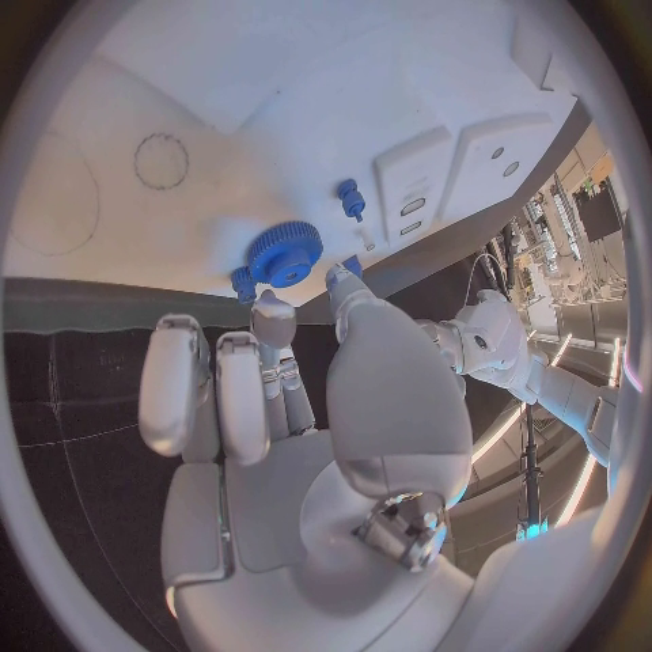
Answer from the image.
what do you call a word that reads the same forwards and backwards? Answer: It's called a palindrome.
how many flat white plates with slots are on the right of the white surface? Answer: two
How far away from the viewer does the gear at (284, 254) sit in cm? Answer: approx. 12.5 cm
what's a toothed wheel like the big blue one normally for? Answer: transmitting rotation
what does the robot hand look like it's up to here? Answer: handling parts on a work surface
